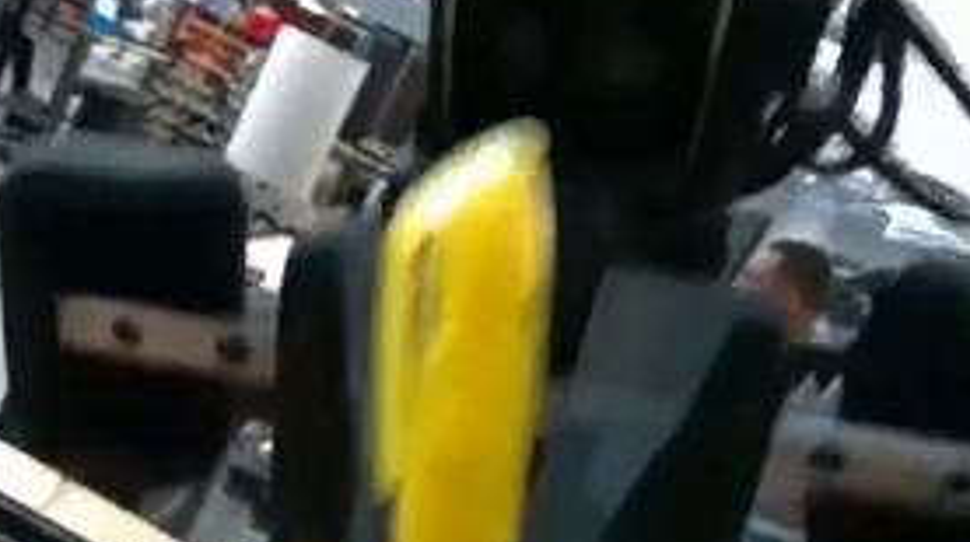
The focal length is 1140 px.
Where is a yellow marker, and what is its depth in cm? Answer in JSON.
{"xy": [460, 344], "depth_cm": 10.9}
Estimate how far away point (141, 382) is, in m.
0.22
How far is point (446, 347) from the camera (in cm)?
10.9
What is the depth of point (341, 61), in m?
1.86
